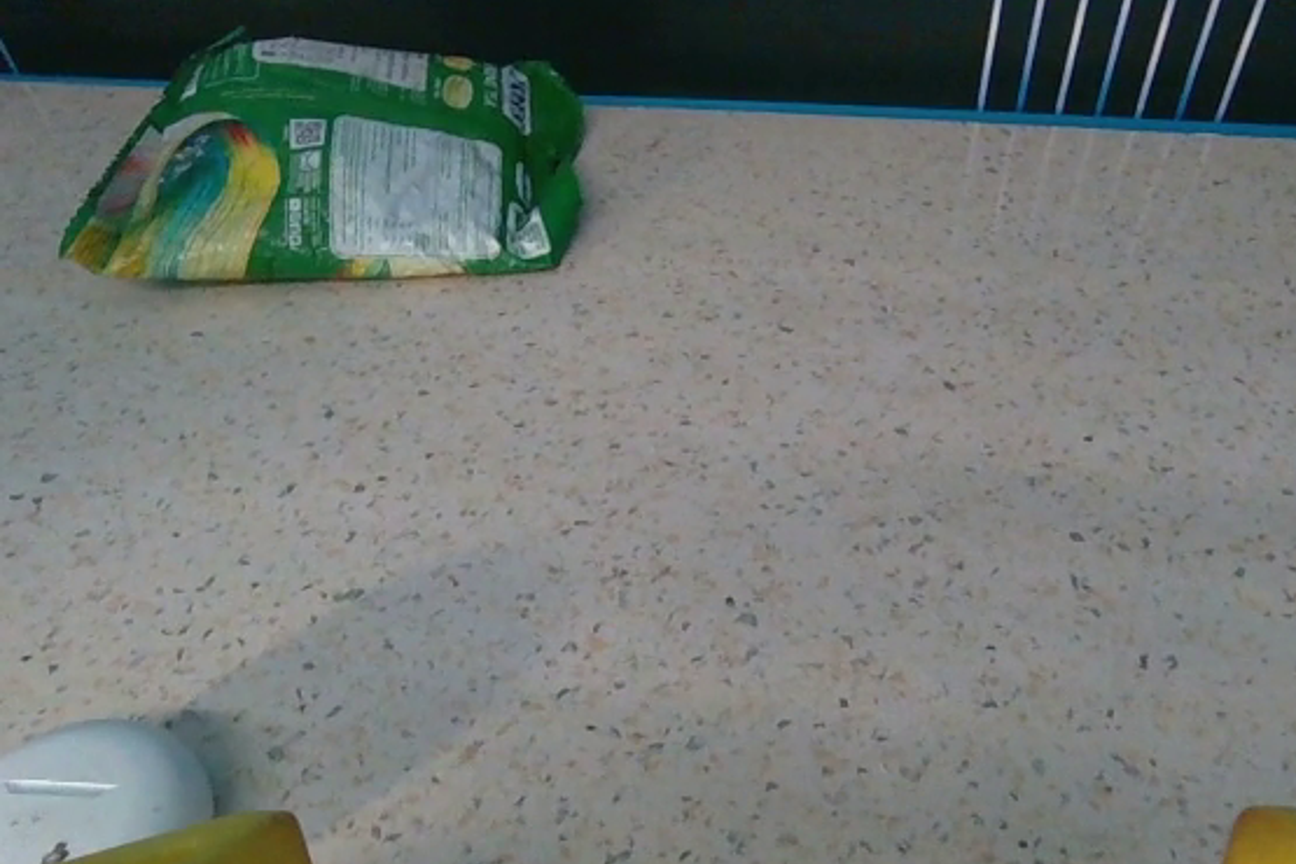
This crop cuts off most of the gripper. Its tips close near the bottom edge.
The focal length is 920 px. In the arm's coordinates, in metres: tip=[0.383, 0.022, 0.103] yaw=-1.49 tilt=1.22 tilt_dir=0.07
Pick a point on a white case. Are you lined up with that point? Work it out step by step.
White case: at (94, 788)
Going straight down, the gripper lands: below the picture
Error right in the picture: about -0.127 m
Error up in the picture: about 0.044 m
Picture right, in the arm's axes = (cos(yaw), sin(yaw)) = (cos(-1.49), sin(-1.49)) = (0.081, -0.997)
Picture up, in the arm's axes = (-sin(yaw), cos(yaw)) = (0.997, 0.081)
Move = error right * picture right + error up * picture up = -0.127 * (0.081, -0.997) + 0.044 * (0.997, 0.081) = (0.034, 0.130) m
New position = tip + move = (0.383, 0.022) + (0.034, 0.130) = (0.417, 0.152) m
Distance to move = sqrt(0.034^2 + 0.130^2) = 0.134 m
Lined up (within 0.02 m)? 0.134 >= 0.02, so no
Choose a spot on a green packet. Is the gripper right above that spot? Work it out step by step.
Green packet: at (328, 162)
Going straight down, the gripper lands: below the picture
Error right in the picture: about -0.148 m
Error up in the picture: about 0.271 m
Picture right, in the arm's axes = (cos(yaw), sin(yaw)) = (cos(-1.49), sin(-1.49)) = (0.081, -0.997)
Picture up, in the arm's axes = (-sin(yaw), cos(yaw)) = (0.997, 0.081)
Move = error right * picture right + error up * picture up = -0.148 * (0.081, -0.997) + 0.271 * (0.997, 0.081) = (0.258, 0.170) m
New position = tip + move = (0.383, 0.022) + (0.258, 0.170) = (0.641, 0.192) m
Distance to move = sqrt(0.258^2 + 0.170^2) = 0.309 m
Lined up (within 0.02 m)? 0.309 >= 0.02, so no
